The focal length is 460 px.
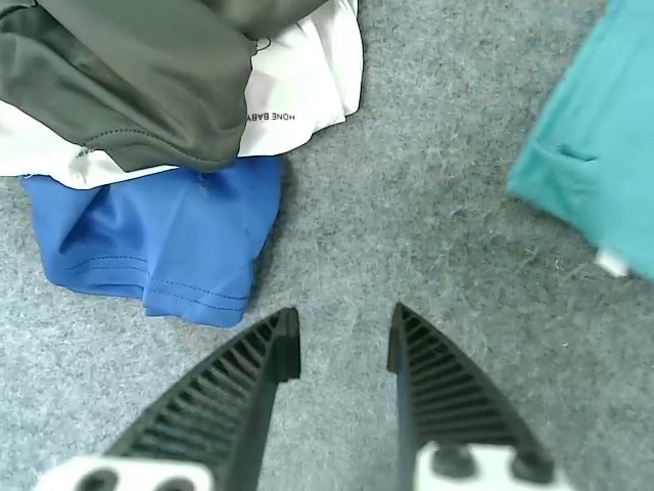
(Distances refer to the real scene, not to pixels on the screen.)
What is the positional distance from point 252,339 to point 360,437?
16.1 cm

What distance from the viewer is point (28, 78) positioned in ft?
0.692

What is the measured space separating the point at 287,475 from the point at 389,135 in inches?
7.88

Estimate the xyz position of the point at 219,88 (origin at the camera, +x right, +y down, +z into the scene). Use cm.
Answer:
(-4.7, -7.0, 20.3)

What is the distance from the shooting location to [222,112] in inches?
8.31

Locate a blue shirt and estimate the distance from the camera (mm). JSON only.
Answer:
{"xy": [164, 246], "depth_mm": 233}

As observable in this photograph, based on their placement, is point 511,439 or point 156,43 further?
point 156,43

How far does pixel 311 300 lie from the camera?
26.6 centimetres

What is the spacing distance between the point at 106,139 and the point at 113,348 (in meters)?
0.122

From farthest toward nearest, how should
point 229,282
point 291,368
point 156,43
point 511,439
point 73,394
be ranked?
point 73,394 > point 229,282 > point 156,43 > point 291,368 > point 511,439

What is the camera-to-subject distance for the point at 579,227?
0.254 m

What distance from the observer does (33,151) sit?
23.5 cm

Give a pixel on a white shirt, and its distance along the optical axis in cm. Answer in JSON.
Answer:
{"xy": [308, 92], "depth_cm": 24.9}

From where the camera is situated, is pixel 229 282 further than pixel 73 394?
No

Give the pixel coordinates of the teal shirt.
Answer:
[592, 175]

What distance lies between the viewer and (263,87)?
243mm

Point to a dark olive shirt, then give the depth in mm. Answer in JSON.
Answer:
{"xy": [123, 82], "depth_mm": 206}

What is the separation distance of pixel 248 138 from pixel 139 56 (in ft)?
0.212

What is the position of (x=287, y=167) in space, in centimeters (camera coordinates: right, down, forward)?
(-2.2, -4.8, 27.4)

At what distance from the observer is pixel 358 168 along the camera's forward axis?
0.893ft

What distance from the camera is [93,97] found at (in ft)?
0.709
